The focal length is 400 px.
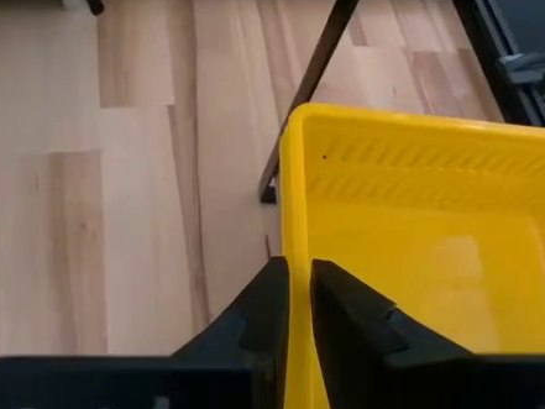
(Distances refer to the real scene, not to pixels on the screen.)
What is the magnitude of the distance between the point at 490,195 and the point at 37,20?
0.955 ft

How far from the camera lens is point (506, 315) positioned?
180 mm

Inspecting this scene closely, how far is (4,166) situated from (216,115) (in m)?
0.127

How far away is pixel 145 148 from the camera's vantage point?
0.242 m

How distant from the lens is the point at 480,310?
0.178 metres

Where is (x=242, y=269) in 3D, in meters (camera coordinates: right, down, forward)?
(-0.017, 0.037, 0.227)

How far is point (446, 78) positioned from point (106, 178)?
261 mm

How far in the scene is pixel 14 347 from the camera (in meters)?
0.190

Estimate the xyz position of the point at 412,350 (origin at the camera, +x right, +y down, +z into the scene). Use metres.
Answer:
(0.021, 0.022, 0.061)

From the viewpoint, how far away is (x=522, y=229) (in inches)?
7.74

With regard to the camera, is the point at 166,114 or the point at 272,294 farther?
the point at 166,114

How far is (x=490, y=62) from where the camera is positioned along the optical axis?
314 mm

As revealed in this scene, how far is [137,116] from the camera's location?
24.8 centimetres

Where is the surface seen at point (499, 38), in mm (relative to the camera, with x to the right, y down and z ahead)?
(179, -130, 313)

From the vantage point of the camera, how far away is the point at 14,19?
0.256m

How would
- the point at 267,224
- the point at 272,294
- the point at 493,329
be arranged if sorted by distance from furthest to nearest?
the point at 267,224, the point at 493,329, the point at 272,294

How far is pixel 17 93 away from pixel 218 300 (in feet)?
0.574

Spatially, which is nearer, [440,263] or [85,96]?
[440,263]

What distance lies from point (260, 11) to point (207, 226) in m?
0.175

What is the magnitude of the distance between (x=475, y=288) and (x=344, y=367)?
128 millimetres

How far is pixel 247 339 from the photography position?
2.44 inches

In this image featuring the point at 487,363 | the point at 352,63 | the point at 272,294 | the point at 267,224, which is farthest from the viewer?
the point at 352,63

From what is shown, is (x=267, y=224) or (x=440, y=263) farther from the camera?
(x=267, y=224)
